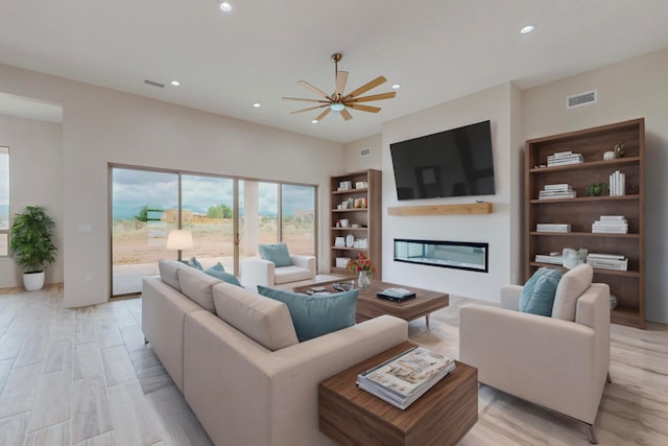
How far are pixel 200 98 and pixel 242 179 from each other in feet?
5.27

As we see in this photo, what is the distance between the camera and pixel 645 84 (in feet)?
11.4

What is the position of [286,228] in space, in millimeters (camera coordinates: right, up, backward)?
(-1064, -117, -6578)

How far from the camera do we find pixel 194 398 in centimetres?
175

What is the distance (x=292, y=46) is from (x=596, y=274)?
15.4ft

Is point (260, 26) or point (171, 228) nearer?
point (260, 26)

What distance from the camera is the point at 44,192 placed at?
5.53 metres

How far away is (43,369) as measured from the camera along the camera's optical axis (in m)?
2.42

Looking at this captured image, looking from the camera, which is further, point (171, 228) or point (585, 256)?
point (171, 228)

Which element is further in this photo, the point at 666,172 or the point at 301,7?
the point at 666,172

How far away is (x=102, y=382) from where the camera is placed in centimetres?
223

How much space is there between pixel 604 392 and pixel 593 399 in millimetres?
690

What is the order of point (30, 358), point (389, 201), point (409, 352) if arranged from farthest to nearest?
point (389, 201) → point (30, 358) → point (409, 352)

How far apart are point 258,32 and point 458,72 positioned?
2.57m

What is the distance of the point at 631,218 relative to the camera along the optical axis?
11.6 ft

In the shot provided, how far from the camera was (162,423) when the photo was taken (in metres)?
1.80

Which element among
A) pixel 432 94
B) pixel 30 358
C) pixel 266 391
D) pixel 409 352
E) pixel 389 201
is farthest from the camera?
pixel 389 201

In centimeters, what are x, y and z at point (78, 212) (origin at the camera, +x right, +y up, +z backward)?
(-362, 15, -416)

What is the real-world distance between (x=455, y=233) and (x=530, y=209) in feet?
3.52

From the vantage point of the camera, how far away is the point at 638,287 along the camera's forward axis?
3.55 meters

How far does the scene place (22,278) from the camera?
5359mm

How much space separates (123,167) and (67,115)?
91 cm

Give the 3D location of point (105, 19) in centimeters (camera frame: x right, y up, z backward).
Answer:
(-221, 197, -284)
